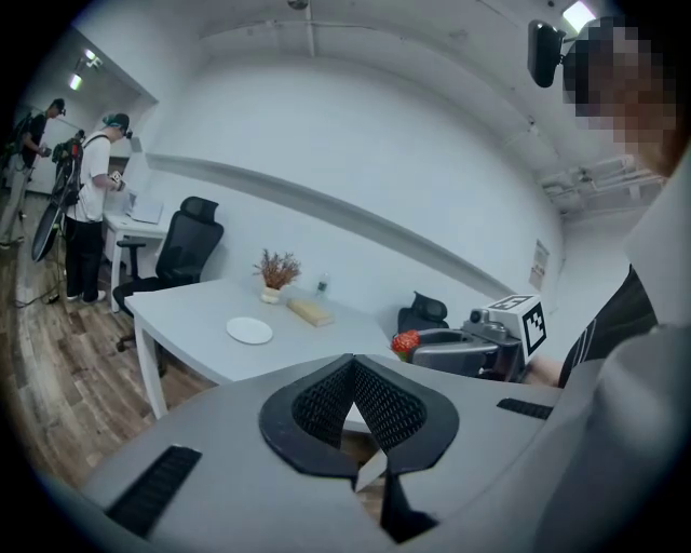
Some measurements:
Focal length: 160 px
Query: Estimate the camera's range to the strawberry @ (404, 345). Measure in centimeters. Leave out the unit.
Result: 16.3
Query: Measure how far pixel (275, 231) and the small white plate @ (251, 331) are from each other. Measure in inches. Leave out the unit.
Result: 36.4
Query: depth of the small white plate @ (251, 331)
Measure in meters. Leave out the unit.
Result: 0.474
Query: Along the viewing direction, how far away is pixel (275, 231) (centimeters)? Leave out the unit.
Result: 119.2
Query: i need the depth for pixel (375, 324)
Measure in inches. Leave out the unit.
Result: 42.8
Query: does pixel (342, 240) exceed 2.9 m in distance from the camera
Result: No.
